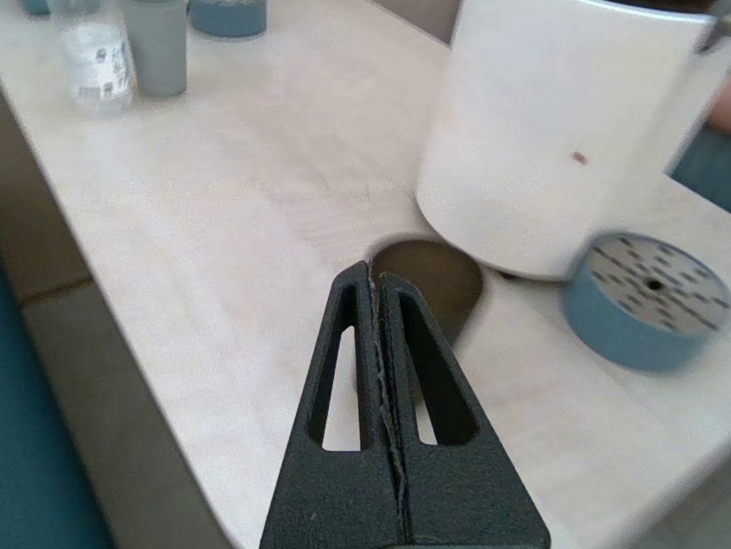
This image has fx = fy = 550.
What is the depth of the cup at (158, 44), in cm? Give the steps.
Physical span ~ 6.7 cm
Edge pixels: (130, 44), (185, 44)
Span in pixels = 185 - 130 = 55 px
Depth = focal length * physical span / span in pixels = 550 * 6.7 / 55 = 67.0 cm
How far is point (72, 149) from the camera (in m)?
0.640
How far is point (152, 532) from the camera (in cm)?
112.7
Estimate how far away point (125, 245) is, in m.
0.525
